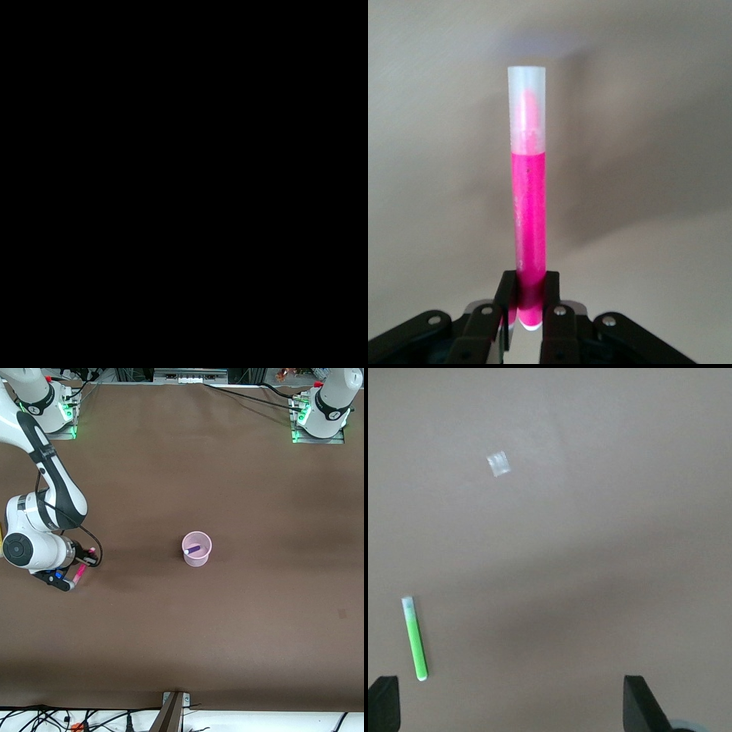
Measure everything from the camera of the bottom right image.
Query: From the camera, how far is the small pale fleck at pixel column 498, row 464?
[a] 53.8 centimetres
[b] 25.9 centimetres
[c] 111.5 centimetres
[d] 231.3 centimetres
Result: [a] 53.8 centimetres
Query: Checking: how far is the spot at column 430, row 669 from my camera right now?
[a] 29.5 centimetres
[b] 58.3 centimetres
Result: [b] 58.3 centimetres
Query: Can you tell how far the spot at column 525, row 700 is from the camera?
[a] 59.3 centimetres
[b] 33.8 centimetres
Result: [a] 59.3 centimetres
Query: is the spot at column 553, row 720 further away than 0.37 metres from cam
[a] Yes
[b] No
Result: [a] Yes
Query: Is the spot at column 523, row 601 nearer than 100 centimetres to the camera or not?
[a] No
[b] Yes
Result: [b] Yes
